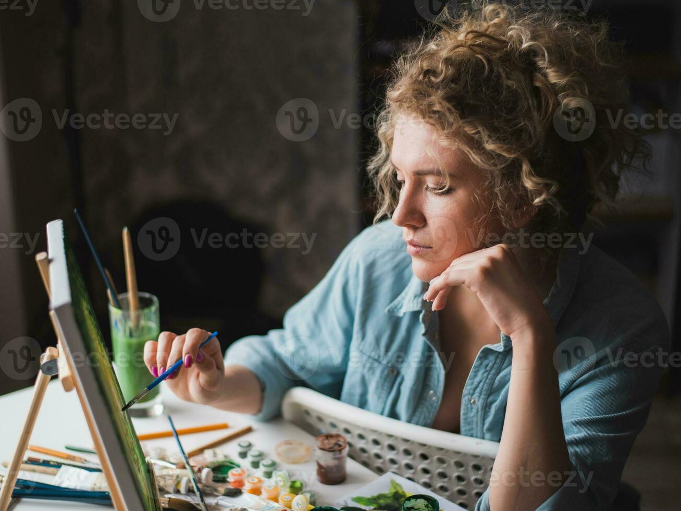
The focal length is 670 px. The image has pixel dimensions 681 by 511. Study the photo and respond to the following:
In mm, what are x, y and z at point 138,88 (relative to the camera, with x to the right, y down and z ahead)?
(-816, -674, 2676)

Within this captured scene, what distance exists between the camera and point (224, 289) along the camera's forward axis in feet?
9.34

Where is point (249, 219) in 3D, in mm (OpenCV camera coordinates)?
(-391, -155, 2851)

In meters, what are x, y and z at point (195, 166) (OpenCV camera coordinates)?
(-0.61, -0.37, 2.80)

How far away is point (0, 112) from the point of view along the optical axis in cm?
202

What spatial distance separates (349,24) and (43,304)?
4.92ft

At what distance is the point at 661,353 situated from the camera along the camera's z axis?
114 cm

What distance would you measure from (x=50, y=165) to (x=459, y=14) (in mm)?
1557

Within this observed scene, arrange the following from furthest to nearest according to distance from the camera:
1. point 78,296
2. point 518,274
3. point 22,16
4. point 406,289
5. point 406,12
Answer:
point 406,12, point 22,16, point 406,289, point 518,274, point 78,296

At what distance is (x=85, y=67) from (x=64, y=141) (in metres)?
0.30

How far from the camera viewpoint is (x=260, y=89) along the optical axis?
270 centimetres

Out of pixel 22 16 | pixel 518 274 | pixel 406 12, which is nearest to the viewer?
pixel 518 274

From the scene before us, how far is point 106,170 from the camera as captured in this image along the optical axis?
103 inches

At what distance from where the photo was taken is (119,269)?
9.03 feet

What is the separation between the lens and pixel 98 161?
2.55 meters

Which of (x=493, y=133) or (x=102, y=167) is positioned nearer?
(x=493, y=133)

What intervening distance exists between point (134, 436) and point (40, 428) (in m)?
0.42

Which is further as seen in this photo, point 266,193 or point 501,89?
point 266,193

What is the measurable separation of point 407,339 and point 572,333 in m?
0.32

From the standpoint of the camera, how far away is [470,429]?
48.8 inches

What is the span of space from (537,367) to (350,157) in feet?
5.84

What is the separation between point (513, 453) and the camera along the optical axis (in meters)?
0.98

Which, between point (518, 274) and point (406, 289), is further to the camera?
point (406, 289)
